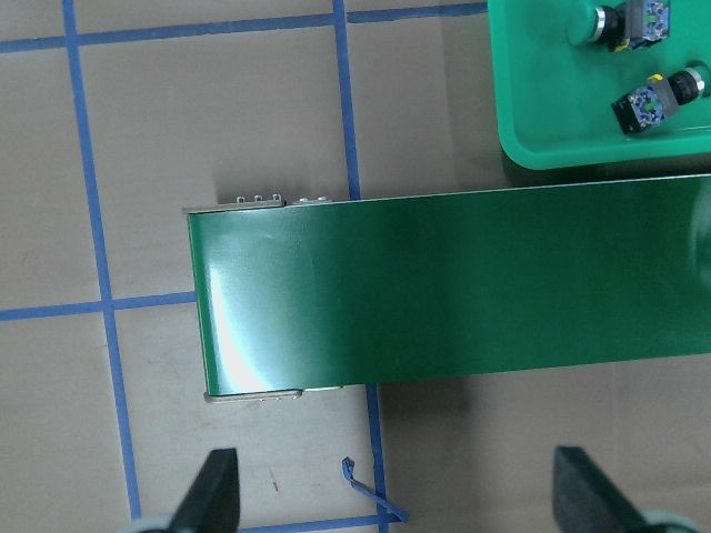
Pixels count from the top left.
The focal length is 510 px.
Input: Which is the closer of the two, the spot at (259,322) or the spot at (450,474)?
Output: Pretty sure it's the spot at (259,322).
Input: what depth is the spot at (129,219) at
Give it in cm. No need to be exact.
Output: The spot at (129,219) sits about 47 centimeters away.
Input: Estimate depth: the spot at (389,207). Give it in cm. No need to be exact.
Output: About 41 centimeters from the camera.
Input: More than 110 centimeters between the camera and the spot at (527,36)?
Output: No
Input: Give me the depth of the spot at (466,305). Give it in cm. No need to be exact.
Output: Close to 42 centimeters.
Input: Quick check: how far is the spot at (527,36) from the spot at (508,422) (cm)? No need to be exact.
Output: Close to 36 centimeters.
